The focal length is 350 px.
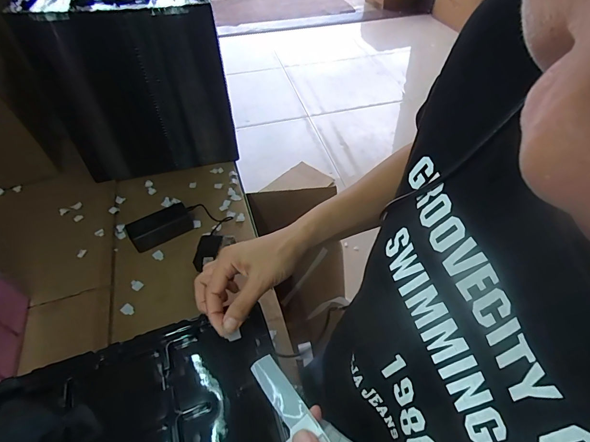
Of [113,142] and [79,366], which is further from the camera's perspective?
[113,142]

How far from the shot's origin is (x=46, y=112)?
0.796 meters

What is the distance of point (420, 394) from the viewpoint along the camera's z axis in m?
0.232

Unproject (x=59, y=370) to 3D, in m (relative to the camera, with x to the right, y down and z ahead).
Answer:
(-0.261, 0.166, 0.421)

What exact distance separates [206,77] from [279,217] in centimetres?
39.8

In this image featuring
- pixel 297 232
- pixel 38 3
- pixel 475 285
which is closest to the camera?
pixel 475 285

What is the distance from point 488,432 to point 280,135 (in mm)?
2072

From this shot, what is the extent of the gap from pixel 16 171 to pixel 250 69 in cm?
196.1

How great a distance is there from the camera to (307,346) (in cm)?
58.8

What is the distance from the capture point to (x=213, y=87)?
852mm

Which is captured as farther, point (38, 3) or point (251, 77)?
point (251, 77)

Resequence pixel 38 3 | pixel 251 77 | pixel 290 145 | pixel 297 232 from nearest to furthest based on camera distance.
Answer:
pixel 297 232 → pixel 38 3 → pixel 290 145 → pixel 251 77

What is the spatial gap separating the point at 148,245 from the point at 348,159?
4.801 feet

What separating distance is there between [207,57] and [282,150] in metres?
1.264

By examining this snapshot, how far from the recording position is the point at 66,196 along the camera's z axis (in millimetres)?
880

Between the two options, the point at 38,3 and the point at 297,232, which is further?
the point at 38,3

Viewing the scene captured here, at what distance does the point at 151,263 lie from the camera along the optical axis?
0.777m

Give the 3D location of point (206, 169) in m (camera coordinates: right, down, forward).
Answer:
(-0.235, -0.140, 0.964)

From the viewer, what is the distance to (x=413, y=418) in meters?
0.237

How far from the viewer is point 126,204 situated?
88.3 cm

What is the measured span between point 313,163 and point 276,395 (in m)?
1.767

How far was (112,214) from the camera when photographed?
85.8 centimetres

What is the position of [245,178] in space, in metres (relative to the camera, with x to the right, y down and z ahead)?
(-0.266, -0.236, 1.935)
